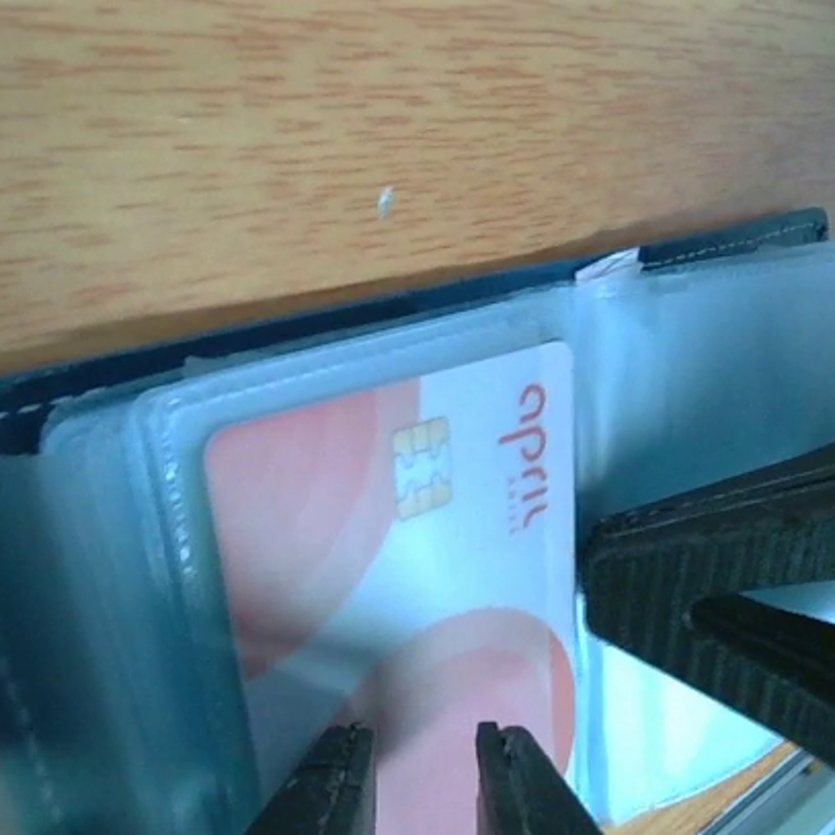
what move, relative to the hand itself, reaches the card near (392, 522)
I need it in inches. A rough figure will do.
About 0 inches left, 1 inch up and 0 inches forward.
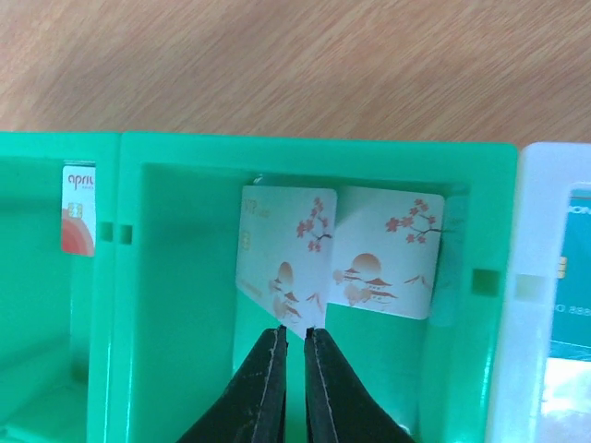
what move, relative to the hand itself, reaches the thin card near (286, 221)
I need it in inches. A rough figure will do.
About 0 inches left, 0 inches up and 3 inches forward.
